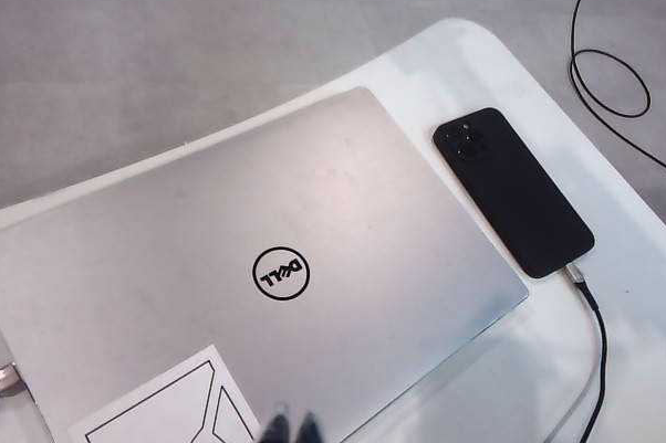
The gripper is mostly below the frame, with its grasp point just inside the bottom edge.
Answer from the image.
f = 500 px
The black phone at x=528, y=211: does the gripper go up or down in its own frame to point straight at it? down
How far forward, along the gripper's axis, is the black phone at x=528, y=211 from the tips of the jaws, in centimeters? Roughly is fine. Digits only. 33
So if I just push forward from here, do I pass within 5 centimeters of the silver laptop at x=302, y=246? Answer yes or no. no
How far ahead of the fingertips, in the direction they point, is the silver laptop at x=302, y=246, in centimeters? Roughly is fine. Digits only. 25
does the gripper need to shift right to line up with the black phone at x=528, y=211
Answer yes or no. yes
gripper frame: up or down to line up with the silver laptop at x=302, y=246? down
